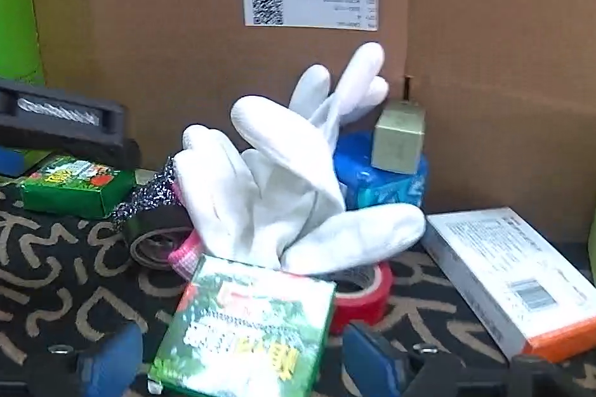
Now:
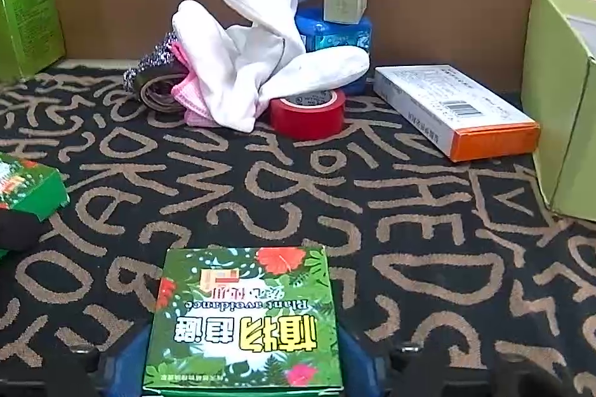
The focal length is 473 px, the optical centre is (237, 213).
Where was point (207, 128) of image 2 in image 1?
hidden
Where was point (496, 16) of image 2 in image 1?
[573, 152]
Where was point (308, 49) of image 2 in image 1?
[349, 205]
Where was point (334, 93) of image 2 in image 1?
[378, 271]
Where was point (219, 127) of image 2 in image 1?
hidden
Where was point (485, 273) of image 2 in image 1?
out of view
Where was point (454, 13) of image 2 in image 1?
[525, 146]
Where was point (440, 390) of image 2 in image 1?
on the gripper
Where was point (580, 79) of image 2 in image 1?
out of view
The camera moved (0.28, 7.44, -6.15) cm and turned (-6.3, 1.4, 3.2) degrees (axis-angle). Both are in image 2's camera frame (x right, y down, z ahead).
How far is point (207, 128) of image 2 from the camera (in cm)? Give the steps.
Same point in image 1: hidden, so can't triangulate
Estimated depth: about 29.7 cm
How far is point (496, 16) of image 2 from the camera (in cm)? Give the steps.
Same point in image 1: (573, 152)
Lens distortion: too large to triangulate
Estimated depth: about 29.8 cm
